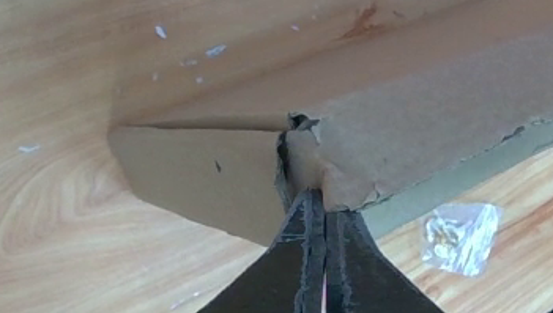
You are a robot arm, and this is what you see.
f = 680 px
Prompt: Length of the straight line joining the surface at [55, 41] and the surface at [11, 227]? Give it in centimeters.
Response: 6.7

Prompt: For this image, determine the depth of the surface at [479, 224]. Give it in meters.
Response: 0.358

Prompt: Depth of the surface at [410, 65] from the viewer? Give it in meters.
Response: 0.173

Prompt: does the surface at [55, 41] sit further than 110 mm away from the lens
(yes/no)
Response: Yes.

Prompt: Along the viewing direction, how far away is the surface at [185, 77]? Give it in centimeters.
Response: 27.0

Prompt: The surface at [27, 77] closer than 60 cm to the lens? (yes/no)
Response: Yes.

